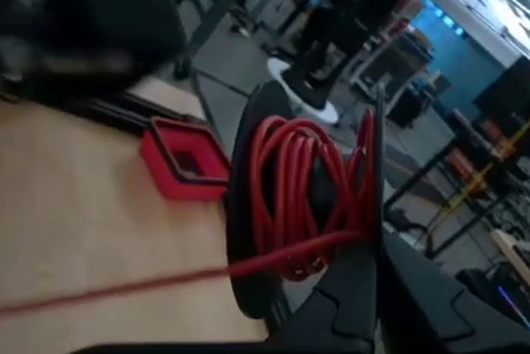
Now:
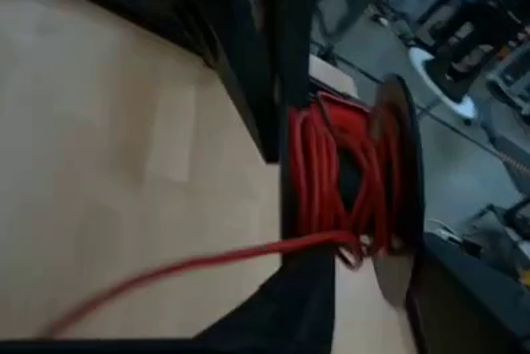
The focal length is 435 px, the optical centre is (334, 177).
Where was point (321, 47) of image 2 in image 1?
[177, 63]
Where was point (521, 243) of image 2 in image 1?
[399, 235]
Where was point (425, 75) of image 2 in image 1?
[285, 85]
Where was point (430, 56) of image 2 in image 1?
[288, 66]
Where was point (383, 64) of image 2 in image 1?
[250, 76]
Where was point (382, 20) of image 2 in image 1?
[242, 31]
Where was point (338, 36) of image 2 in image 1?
[193, 50]
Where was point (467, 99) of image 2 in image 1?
[329, 104]
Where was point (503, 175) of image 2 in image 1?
hidden
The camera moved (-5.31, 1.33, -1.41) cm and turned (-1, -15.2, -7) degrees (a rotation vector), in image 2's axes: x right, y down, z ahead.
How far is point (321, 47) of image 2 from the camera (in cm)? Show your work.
In image 1: (177, 63)
Lens distortion: small
Without the rotation = (177, 63) rotated by (1, 15.2, 7) degrees = (312, 50)
Disparity in x = 312 - 321 = -9 px, too small to triangulate
Depth ≈ 279.7 cm
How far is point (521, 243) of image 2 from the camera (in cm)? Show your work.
In image 1: (399, 235)
Lens distortion: small
Without the rotation = (399, 235) rotated by (1, 15.2, 7) degrees = (516, 247)
Disparity in x = 516 - 521 = -5 px, too small to triangulate
Depth ≈ 257.4 cm
